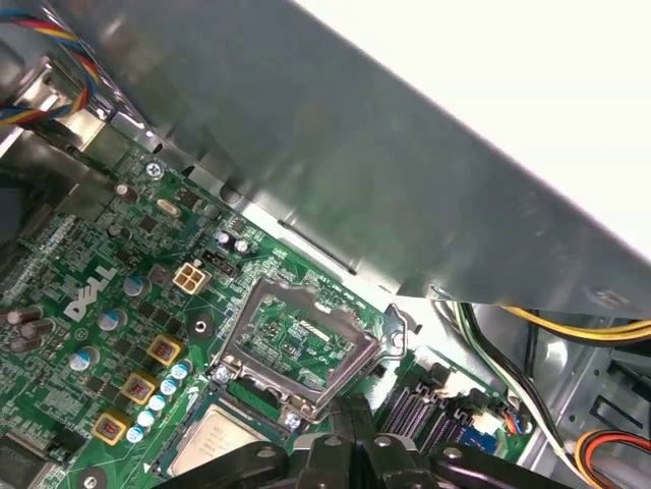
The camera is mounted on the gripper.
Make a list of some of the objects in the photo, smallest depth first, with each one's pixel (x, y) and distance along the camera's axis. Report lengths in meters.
multicolored wire bundle: [10, 114]; 0.123 m
yellow cable: [634, 333]; 0.135 m
green motherboard: [114, 326]; 0.162 m
multicolored wire bundle: [585, 448]; 0.167 m
multicolored wire bundle: [513, 425]; 0.174 m

